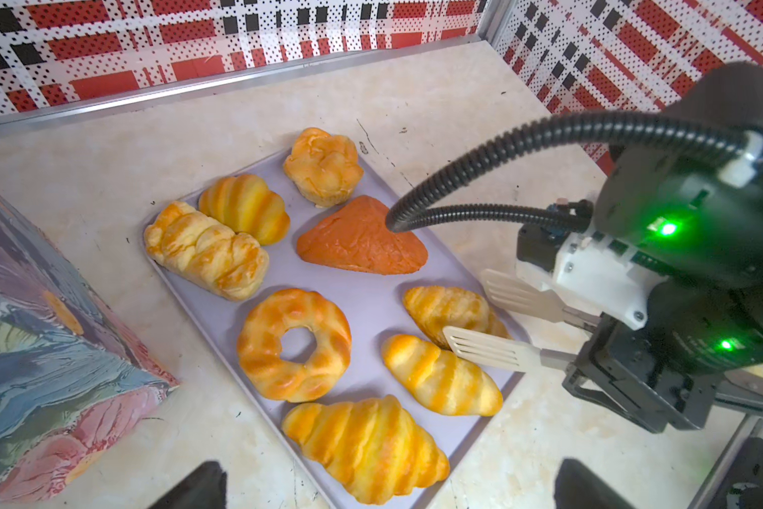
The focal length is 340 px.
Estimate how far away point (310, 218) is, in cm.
40.5
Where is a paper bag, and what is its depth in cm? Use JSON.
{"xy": [4, 329], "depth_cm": 14.0}
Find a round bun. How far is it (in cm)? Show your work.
Position in the image: (323, 166)
Edges: (292, 147), (356, 186)
Size in pixels = sqrt((356 - 292)^2 + (186 - 147)^2) = 75 px
Real size: about 8.3 cm
Depth = focal length * real size / size in pixels = 340 * 8.3 / 75 = 37.6 cm
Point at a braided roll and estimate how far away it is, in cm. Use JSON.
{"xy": [205, 251], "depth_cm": 31.2}
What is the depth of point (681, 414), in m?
0.195
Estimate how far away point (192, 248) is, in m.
0.315
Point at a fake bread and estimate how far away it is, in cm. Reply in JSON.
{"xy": [365, 448], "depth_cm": 27.7}
